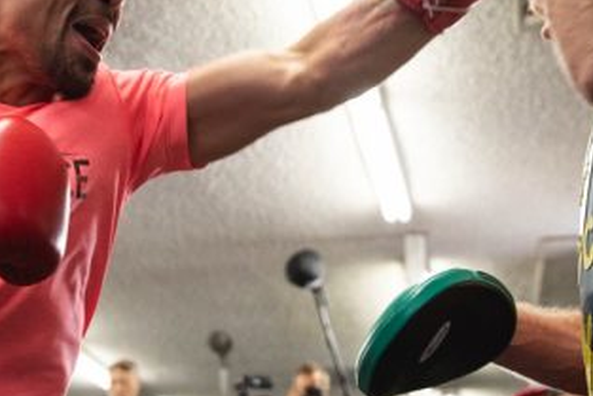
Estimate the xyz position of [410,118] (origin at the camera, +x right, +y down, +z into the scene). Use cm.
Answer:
(62, -44, 593)

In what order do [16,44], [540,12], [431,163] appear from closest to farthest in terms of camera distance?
[540,12], [16,44], [431,163]

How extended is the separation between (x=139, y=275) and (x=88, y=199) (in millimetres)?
6920

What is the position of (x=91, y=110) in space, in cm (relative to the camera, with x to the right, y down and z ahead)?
(-33, -14, 168)

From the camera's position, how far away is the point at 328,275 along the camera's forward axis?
8482mm

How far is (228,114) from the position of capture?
180cm

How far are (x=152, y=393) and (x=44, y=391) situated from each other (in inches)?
446

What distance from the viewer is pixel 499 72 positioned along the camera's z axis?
214 inches

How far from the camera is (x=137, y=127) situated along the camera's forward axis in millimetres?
1739

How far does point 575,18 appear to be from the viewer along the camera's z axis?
1.04 meters

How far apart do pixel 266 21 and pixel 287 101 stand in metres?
3.26

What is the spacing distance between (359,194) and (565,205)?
1.37 metres

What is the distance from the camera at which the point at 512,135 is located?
613cm

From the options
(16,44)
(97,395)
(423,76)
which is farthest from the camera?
(97,395)

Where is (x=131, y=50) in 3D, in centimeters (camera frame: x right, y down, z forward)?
(-82, -74, 523)

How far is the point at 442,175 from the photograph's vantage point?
6.66m

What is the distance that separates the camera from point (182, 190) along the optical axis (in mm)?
6784

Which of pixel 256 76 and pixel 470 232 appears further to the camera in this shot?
pixel 470 232

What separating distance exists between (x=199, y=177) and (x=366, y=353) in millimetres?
5225

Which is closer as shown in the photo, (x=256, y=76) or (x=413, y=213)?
(x=256, y=76)

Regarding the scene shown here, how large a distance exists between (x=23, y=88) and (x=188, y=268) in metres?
6.60

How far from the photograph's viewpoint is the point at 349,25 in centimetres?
182

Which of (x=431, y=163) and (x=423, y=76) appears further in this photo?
(x=431, y=163)
